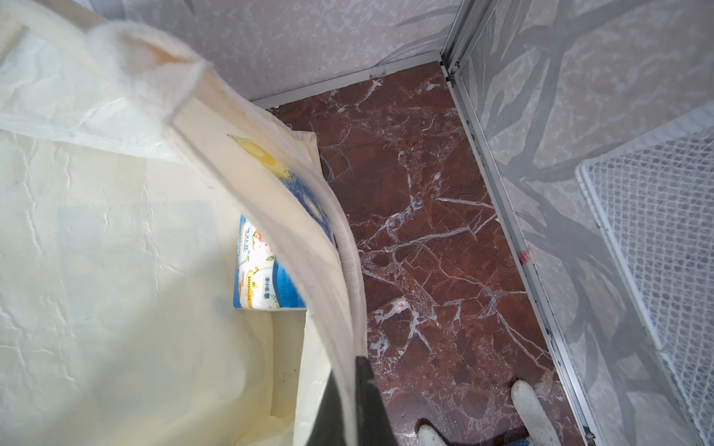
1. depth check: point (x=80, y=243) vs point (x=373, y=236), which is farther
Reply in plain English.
Point (x=373, y=236) is further away.
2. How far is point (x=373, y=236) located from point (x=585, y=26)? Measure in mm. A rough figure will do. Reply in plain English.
I get 315 millimeters.
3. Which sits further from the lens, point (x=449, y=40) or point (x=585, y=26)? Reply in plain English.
Point (x=449, y=40) is the farther one.
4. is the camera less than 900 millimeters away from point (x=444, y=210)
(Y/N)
Y
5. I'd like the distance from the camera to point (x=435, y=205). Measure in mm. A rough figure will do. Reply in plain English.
Point (x=435, y=205) sits about 377 millimeters away.
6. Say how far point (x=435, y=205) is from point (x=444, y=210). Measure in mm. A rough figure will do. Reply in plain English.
Around 14 millimeters.
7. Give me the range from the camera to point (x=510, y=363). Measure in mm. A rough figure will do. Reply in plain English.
I'd say 338 millimeters.
